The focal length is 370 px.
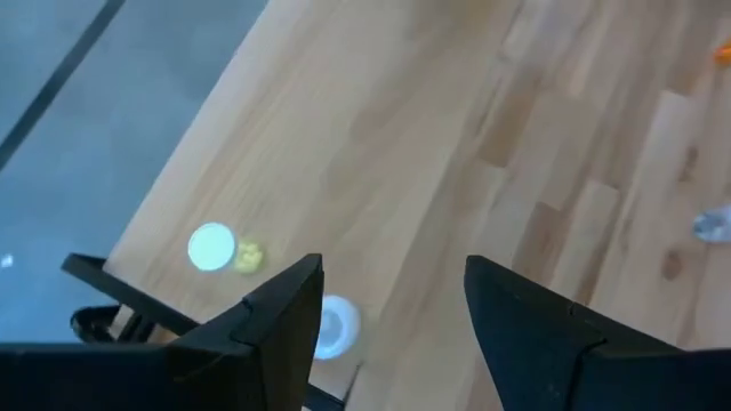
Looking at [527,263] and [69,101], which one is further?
[69,101]

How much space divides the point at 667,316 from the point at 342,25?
1.400ft

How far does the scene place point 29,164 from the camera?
1.390 m

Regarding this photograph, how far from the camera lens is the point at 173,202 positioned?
0.276m

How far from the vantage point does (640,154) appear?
1.377 ft

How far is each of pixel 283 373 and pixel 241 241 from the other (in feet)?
0.691

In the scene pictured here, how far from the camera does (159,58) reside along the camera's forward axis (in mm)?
1479

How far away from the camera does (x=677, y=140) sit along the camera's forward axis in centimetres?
42.1

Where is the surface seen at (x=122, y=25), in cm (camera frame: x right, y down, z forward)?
(-102.7, -76.8, 153.2)

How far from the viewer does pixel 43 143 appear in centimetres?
141.1

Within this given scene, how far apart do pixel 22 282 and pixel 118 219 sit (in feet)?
1.250

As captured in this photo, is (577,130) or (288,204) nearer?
(288,204)

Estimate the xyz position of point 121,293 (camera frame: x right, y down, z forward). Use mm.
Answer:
(-154, 53, 229)

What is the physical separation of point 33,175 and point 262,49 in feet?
5.201

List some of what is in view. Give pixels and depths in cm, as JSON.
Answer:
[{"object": "white-capped bottle", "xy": [211, 247], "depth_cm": 20.3}]

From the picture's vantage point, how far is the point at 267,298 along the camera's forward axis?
75 millimetres

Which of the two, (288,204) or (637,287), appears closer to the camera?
(288,204)

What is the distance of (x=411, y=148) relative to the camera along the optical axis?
0.278 meters
